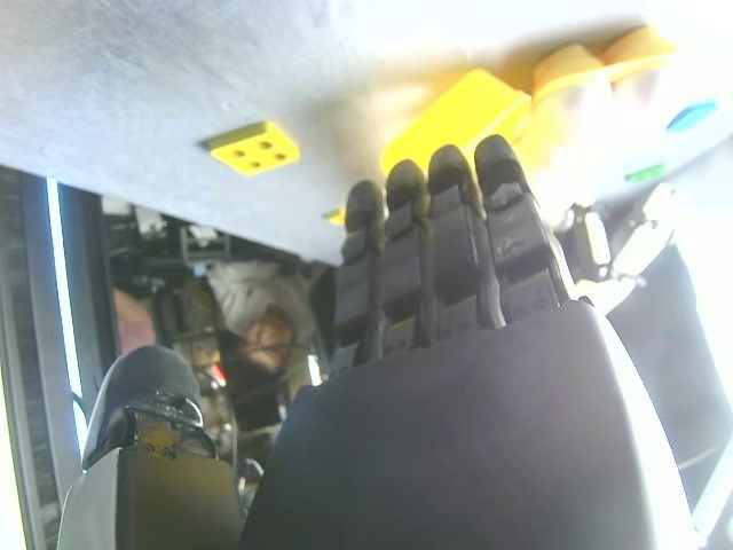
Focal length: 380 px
<question>I want to know how far the spot at pixel column 241, row 261 is from the camera.
[a] 0.231 metres
[b] 1.097 metres
[c] 2.392 metres
[d] 0.504 metres</question>
<answer>b</answer>
<question>depth of the spot at pixel column 274, row 178
[a] 0.113 metres
[b] 0.178 metres
[c] 0.442 metres
[d] 0.280 metres</question>
<answer>d</answer>
<question>How much deeper does the spot at pixel column 710, row 67 sit in the image than the spot at pixel column 24, row 148?
[a] 0.099 metres
[b] 0.046 metres
[c] 0.067 metres
[d] 0.031 metres</question>
<answer>c</answer>
<question>Report the depth value at the spot at pixel column 201, row 95.
[a] 0.178 metres
[b] 0.127 metres</question>
<answer>a</answer>
<question>does the spot at pixel column 72, row 441 sit further than 0.8 metres away from the lens
[a] Yes
[b] No</question>
<answer>b</answer>
